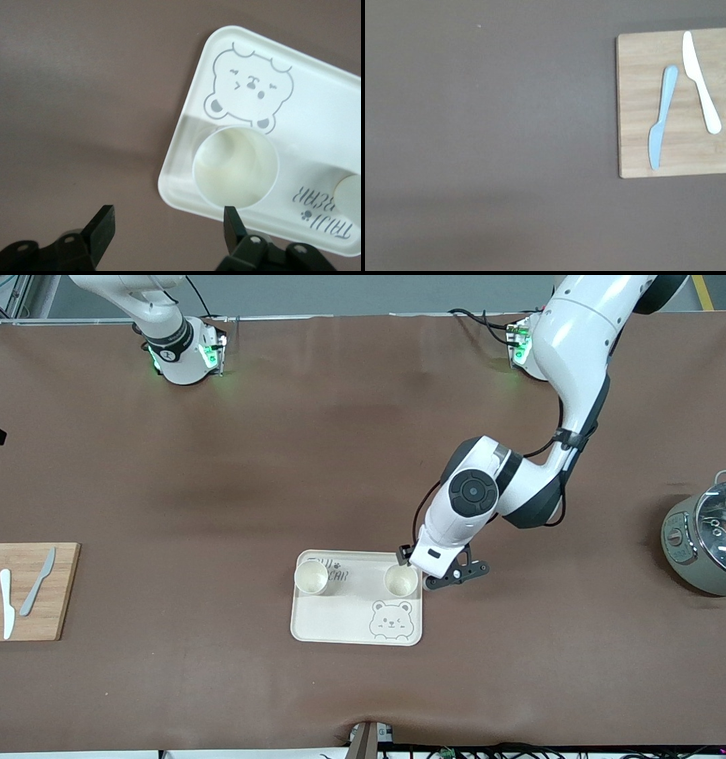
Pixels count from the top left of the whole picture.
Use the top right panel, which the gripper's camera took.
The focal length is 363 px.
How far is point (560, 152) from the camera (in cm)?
63.2
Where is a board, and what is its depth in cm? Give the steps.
Position in the image: (716, 141)
Edge pixels: (715, 28), (723, 173)
Size in the image = sqrt((723 - 715)^2 + (173 - 28)^2) = 145 px
Physical size: about 24.2 cm
Depth = focal length * physical size / size in the image = 363 * 24.2 / 145 = 60.6 cm
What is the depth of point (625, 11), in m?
0.600
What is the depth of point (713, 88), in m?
0.606
